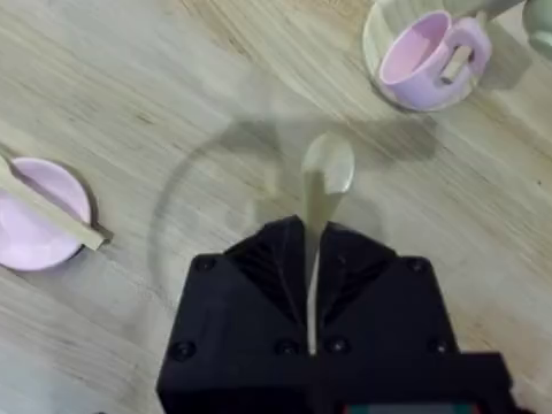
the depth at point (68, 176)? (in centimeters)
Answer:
approx. 30.5 centimeters
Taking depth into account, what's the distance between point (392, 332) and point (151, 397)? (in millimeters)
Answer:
approx. 277 millimeters
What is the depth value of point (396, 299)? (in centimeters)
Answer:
approx. 12.6 centimeters
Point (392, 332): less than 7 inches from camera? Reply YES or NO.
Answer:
YES
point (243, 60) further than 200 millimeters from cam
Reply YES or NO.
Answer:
YES
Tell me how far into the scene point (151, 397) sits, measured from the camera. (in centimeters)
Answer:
approx. 33.2 centimeters
